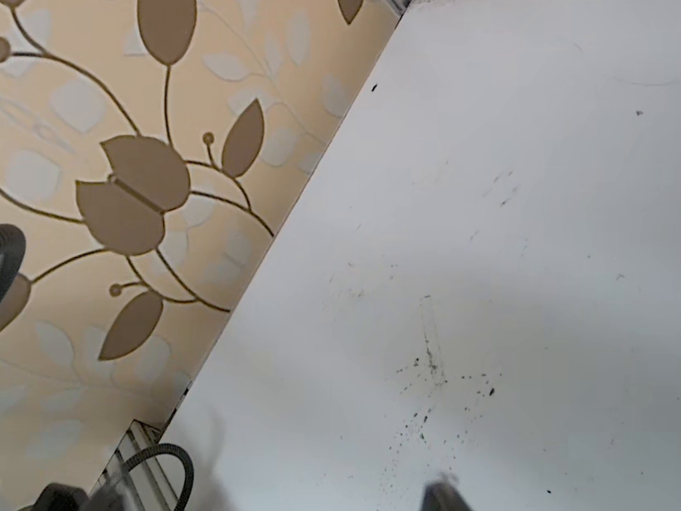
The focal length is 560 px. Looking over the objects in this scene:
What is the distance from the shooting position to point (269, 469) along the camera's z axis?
1.929 feet

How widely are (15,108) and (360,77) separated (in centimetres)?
51.6

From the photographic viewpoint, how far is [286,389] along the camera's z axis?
2.045 ft

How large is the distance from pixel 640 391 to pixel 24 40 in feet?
2.22

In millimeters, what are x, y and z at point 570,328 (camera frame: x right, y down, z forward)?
(170, 49, 453)

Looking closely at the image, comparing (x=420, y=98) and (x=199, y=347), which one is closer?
(x=420, y=98)

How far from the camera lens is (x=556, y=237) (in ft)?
1.62

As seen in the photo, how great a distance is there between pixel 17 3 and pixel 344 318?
0.51 meters

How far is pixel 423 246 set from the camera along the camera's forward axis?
0.59 metres

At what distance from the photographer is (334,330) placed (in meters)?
0.62

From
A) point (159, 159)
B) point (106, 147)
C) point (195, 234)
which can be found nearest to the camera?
point (106, 147)

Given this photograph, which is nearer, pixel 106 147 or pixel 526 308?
pixel 526 308

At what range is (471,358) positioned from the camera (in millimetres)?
496

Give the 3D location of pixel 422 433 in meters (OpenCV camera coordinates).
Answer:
(0.065, 0.137, 0.495)

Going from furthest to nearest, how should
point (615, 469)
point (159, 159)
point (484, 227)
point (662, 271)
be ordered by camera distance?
point (159, 159) > point (484, 227) > point (662, 271) > point (615, 469)

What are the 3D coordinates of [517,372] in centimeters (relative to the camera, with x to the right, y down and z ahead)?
(13.4, 8.2, 46.5)

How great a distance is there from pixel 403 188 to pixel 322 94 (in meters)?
0.28

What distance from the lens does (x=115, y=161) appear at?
27.23 inches

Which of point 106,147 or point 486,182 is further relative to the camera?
point 106,147

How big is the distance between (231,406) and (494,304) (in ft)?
1.11

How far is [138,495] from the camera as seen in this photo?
70.3 cm

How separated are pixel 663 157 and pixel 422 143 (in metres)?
0.26

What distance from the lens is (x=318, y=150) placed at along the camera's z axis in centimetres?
87.6
